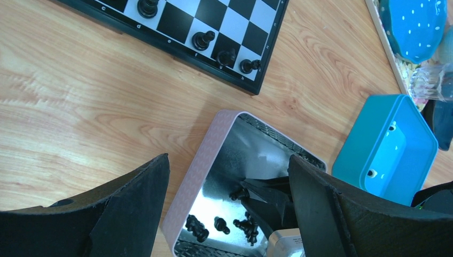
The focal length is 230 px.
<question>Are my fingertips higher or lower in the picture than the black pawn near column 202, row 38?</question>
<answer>Lower.</answer>
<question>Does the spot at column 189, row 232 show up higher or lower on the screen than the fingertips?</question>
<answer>Lower.</answer>
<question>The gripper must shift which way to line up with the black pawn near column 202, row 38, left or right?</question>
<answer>Left.</answer>
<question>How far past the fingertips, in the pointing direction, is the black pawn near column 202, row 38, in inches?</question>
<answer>5.9 inches.</answer>
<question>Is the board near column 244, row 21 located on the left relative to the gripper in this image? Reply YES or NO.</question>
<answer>NO.</answer>
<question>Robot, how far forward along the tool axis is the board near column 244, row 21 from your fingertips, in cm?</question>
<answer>19.6 centimetres.</answer>
